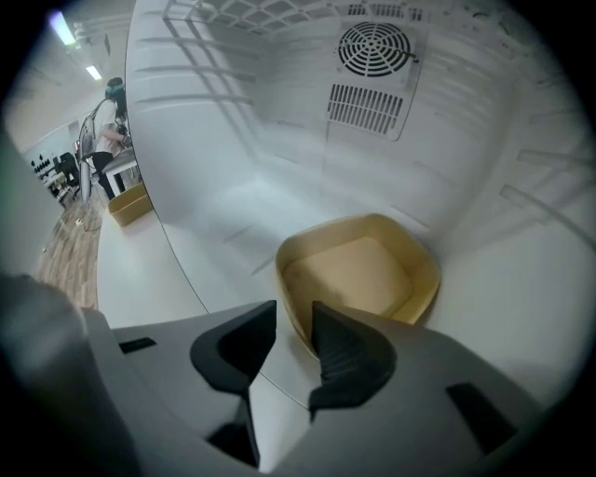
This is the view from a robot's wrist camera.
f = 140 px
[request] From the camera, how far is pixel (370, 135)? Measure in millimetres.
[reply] approx. 135 millimetres
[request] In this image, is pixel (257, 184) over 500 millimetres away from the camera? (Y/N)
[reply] N
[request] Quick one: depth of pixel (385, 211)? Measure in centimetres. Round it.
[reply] approx. 17 centimetres
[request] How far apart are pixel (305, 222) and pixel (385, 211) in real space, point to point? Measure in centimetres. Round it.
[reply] approx. 11 centimetres
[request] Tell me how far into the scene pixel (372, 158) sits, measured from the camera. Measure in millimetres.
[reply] approx. 148 millimetres
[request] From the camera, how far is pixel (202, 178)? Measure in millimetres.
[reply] approx. 201 millimetres
